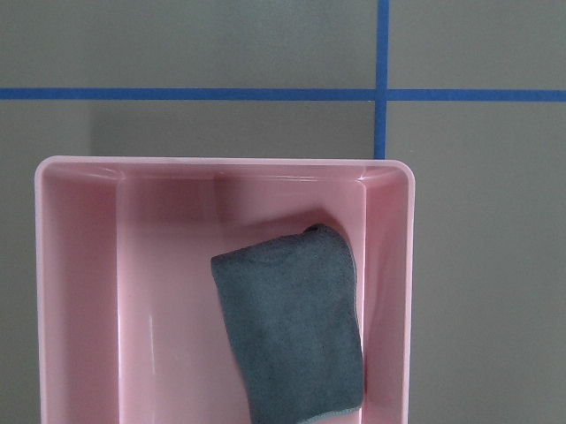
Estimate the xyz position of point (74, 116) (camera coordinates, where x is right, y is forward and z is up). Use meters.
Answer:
(-0.188, 0.367, 0.085)

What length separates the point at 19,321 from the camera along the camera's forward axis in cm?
37.8

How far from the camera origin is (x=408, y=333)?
0.891 feet

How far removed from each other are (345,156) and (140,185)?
186 mm

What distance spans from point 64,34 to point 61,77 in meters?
0.038

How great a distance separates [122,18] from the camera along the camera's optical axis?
36.1cm

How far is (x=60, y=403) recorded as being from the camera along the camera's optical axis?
0.288m

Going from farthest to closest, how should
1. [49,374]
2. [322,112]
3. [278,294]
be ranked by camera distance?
[322,112] → [278,294] → [49,374]

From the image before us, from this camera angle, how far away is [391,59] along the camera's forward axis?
0.362m

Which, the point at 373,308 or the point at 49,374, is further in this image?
the point at 373,308

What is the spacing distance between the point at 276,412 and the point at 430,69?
0.327 metres

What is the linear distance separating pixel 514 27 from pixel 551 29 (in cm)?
3.3

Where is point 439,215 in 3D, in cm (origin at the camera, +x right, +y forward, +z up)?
(14.1, 37.0, -0.5)

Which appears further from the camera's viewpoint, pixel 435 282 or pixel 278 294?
pixel 435 282

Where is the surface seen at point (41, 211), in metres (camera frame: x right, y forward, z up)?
(-0.159, 0.267, -0.001)

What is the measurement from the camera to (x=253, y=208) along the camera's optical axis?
368 mm

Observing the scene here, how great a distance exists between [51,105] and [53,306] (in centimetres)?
18.9

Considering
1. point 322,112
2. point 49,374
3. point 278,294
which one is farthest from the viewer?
point 322,112

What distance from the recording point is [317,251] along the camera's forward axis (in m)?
0.340

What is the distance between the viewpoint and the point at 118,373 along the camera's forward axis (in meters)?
0.374

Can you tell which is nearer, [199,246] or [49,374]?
[49,374]

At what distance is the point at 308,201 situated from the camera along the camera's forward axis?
36.8cm

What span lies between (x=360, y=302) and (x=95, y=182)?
25.1cm
